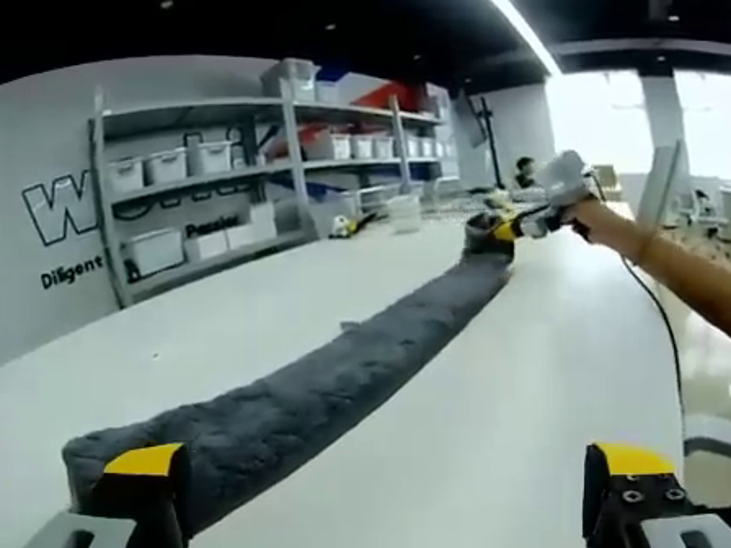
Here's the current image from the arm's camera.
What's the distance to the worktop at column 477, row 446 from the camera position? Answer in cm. 18.9
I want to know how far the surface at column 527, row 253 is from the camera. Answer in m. 0.661
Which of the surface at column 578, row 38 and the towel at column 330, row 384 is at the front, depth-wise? towel at column 330, row 384
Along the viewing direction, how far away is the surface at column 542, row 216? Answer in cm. 46.4
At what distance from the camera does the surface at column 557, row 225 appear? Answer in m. 0.454
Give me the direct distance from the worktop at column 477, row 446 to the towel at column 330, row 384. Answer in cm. 12.0
